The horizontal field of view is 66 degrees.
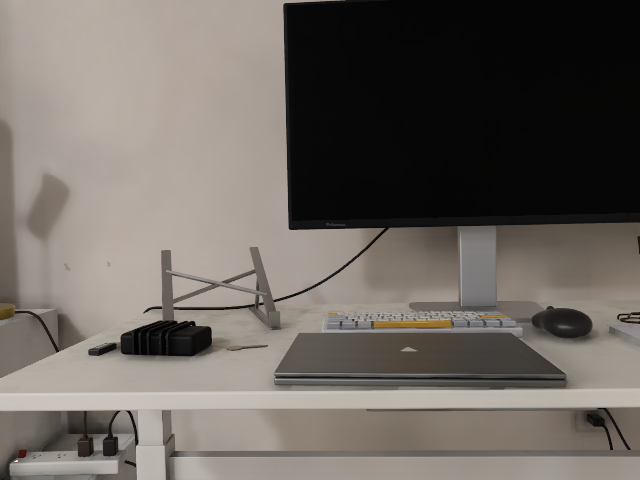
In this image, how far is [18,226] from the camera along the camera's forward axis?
46.15 inches

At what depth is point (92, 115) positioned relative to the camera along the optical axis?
3.793ft

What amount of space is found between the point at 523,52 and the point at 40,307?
1.18 meters

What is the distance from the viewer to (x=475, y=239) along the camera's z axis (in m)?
0.94

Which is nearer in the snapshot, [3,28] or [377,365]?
[377,365]

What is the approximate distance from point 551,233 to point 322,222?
1.859ft

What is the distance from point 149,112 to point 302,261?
500 mm

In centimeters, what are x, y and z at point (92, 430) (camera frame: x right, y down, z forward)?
(-54.7, 45.8, 118.0)

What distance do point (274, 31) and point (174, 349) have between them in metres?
0.79

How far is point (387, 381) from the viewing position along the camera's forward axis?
520 millimetres

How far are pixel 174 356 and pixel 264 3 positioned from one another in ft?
2.78

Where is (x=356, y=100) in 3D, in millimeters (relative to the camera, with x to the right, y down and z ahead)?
(66, -253, 892)

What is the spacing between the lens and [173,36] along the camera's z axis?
1.14m

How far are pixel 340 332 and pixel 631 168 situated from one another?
1.963 ft

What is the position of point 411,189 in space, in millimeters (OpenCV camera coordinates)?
(166, -92, 891)

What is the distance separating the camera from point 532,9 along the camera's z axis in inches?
34.19

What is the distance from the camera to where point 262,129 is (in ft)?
3.74

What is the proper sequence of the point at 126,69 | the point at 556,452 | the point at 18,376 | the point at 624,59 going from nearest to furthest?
the point at 18,376 < the point at 556,452 < the point at 624,59 < the point at 126,69

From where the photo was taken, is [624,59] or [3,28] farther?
[3,28]

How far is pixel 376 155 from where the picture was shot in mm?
893

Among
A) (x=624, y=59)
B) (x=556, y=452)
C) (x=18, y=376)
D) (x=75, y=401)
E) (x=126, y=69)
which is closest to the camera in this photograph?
(x=75, y=401)

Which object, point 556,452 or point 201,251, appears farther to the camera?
point 201,251

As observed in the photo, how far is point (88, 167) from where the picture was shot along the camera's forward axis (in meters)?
1.16
